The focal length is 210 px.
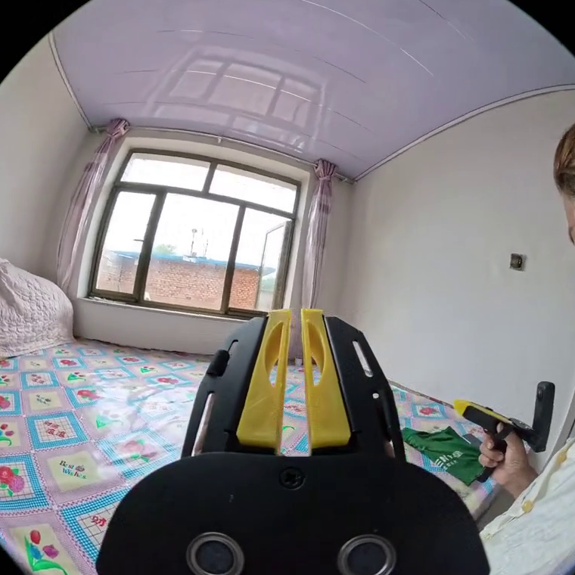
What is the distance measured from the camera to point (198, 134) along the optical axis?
2.083 metres

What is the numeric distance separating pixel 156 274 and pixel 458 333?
282.9 centimetres

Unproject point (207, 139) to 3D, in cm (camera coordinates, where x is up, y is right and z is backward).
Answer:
(179.6, -95.9, -215.2)

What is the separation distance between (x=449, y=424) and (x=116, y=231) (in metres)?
3.455

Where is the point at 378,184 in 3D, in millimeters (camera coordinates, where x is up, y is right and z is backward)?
(1202, 1021, -2179)

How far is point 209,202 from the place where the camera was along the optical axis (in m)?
2.352

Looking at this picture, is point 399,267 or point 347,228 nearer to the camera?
point 399,267

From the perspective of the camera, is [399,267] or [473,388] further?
[399,267]

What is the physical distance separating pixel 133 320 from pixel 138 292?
0.374m

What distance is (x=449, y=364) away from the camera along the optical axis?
3.828 ft

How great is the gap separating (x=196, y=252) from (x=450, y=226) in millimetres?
2467

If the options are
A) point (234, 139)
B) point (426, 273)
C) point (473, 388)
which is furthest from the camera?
point (234, 139)

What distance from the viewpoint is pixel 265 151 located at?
7.798ft

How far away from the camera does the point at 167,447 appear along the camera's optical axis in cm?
58.6

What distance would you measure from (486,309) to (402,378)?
877 millimetres

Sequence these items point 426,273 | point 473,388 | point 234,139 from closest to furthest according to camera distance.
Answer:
point 473,388, point 426,273, point 234,139

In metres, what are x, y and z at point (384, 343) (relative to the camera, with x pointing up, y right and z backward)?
(-0.498, 0.889, -1.764)

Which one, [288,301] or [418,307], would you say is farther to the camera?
[288,301]

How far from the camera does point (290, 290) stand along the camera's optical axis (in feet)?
7.977

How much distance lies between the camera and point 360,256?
228.7cm

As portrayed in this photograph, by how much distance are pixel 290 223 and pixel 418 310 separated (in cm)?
181.3

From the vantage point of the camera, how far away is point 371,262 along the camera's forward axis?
83.42 inches

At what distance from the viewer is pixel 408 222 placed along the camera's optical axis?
1.753 metres
